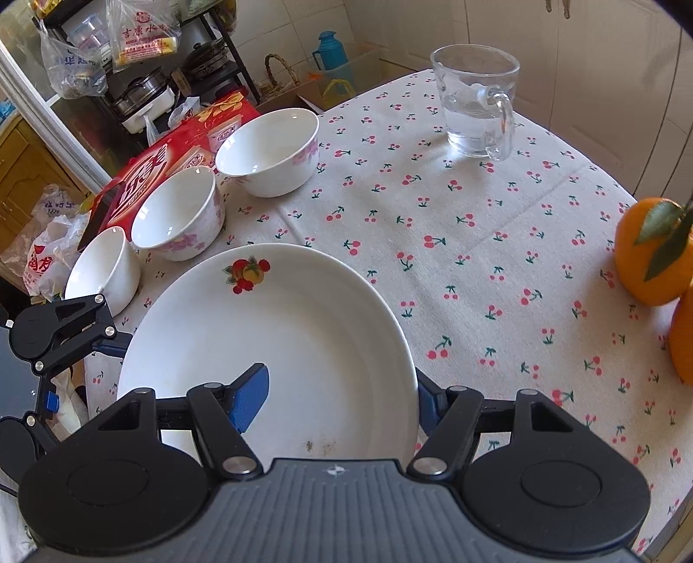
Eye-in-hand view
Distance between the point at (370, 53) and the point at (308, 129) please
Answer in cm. about 147.9 centimetres
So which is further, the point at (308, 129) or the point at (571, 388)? the point at (308, 129)
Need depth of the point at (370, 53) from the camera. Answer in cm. about 128.9 centimetres
